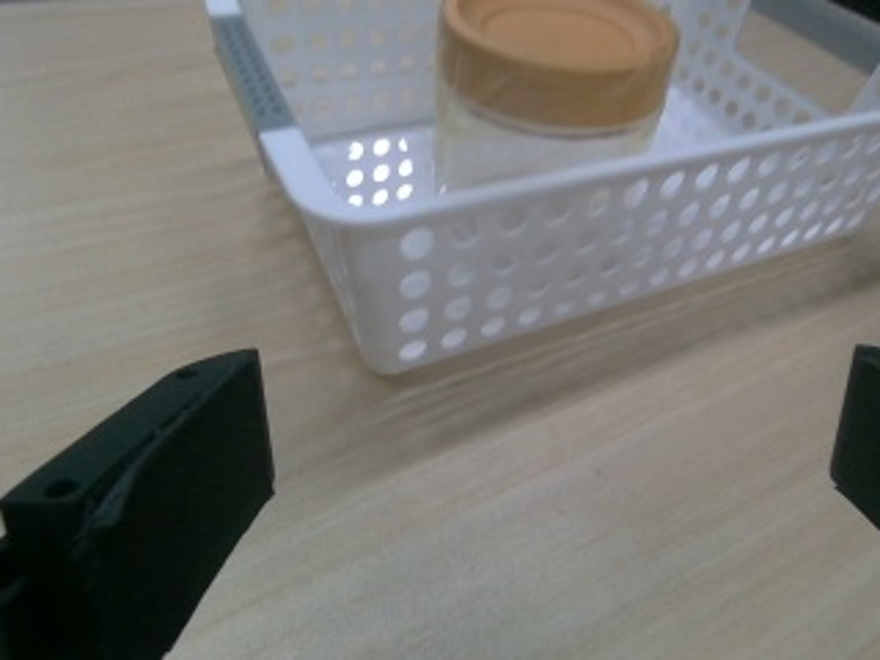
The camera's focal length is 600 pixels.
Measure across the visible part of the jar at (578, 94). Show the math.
Physical size ≈ 7.3 cm
Edge pixels: (438, 94), (666, 94)
Apparent size = 666 − 438 = 228 px
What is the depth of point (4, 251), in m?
0.22
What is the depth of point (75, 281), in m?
0.21
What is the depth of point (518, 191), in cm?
14.9
